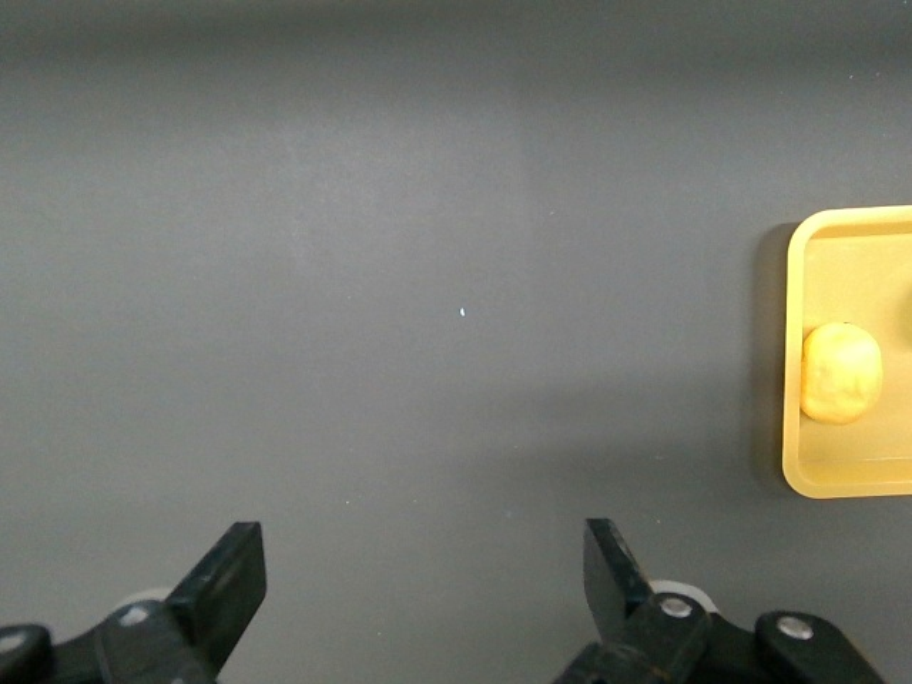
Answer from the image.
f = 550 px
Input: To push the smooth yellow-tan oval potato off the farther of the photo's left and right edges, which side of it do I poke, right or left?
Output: Right.
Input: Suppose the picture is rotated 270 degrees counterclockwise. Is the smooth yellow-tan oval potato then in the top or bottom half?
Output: Bottom.
